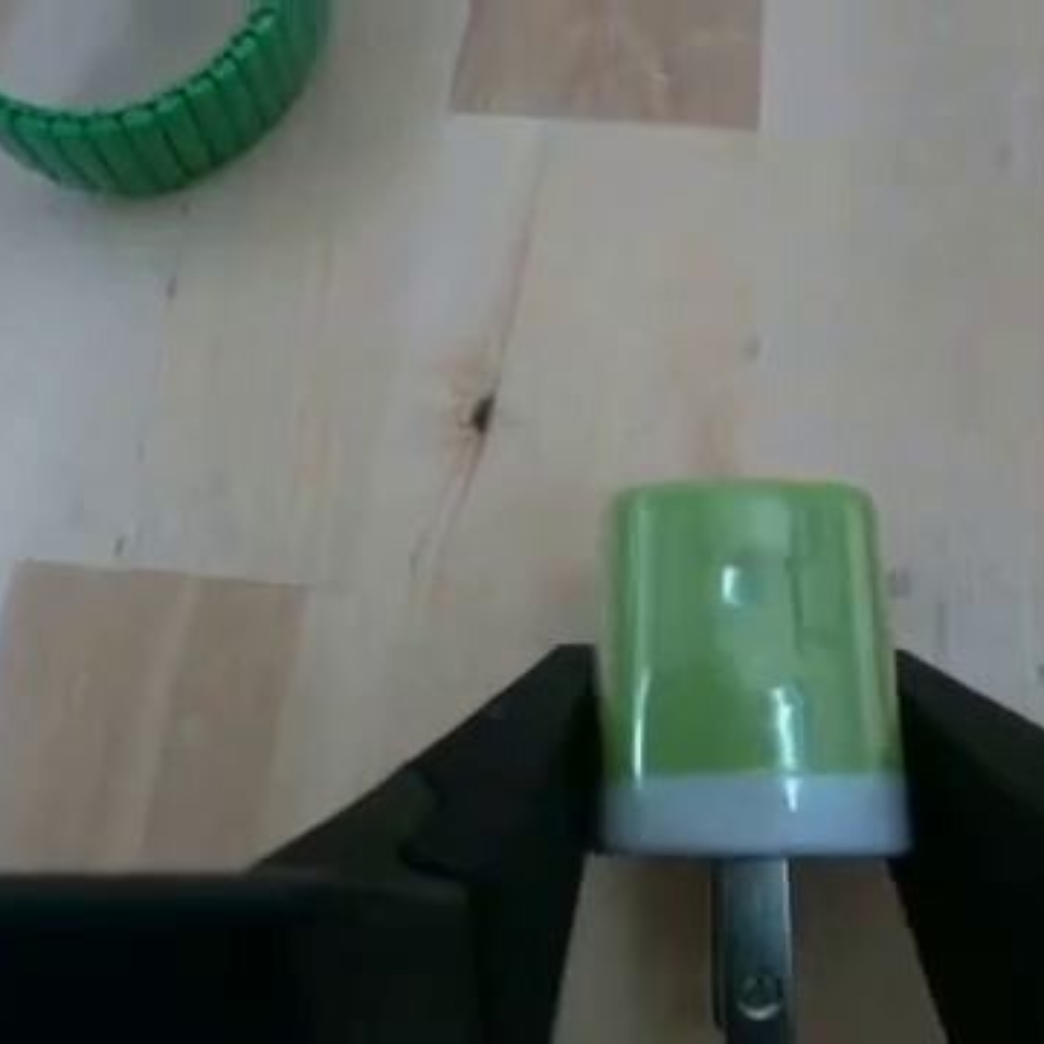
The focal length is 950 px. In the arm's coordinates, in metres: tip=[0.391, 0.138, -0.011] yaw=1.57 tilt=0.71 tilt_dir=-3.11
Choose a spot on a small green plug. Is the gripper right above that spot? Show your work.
Small green plug: at (743, 653)
Where the gripper would land: (734, 687)
Offset right in the image ≈ 0.000 m
Offset up in the image ≈ -0.001 m
Image right, in the arm's axes = (cos(yaw), sin(yaw)) = (cos(1.57), sin(1.57)) = (0.001, 1.000)
Image up, in the arm's axes = (-sin(yaw), cos(yaw)) = (-1.000, 0.001)
Move = offset right · image right + offset up · image up = 0.000 · (0.001, 1.000) + (-0.001) · (-1.000, 0.001) = (0.001, 0.000) m
New position = tip + move = (0.391, 0.138) + (0.001, 0.000) = (0.392, 0.138) m
Distance to move = √(0.001² + 0.000²) = 0.001 m
Lined up (within 0.02 m)? 0.001 < 0.02, so yes
